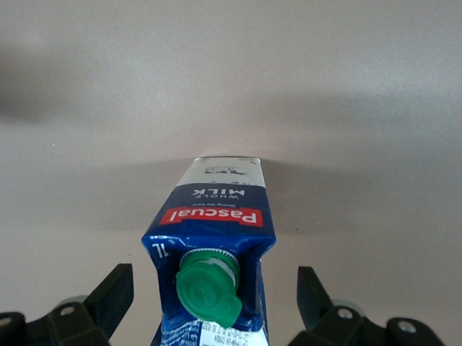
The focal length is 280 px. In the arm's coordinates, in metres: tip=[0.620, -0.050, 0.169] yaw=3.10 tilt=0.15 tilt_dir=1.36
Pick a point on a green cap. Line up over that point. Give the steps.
Green cap: at (207, 277)
Going straight down, the gripper lands at: (215, 281)
Offset right in the image ≈ -0.001 m
Offset up in the image ≈ 0.024 m
Image right, in the arm's axes = (cos(yaw), sin(yaw)) = (cos(3.10), sin(3.10)) = (-0.999, 0.042)
Image up, in the arm's axes = (-sin(yaw), cos(yaw)) = (-0.042, -0.999)
Move = offset right * image right + offset up * image up = -0.001 * (-0.999, 0.042) + 0.024 * (-0.042, -0.999) = (0.000, -0.024) m
Goal = tip + move = (0.620, -0.050) + (0.000, -0.024) = (0.620, -0.074) m
Distance to move = sqrt(0.000^2 + (-0.024)^2) = 0.024 m
Already lined up (within 0.02 m)? 0.024 >= 0.02, so no
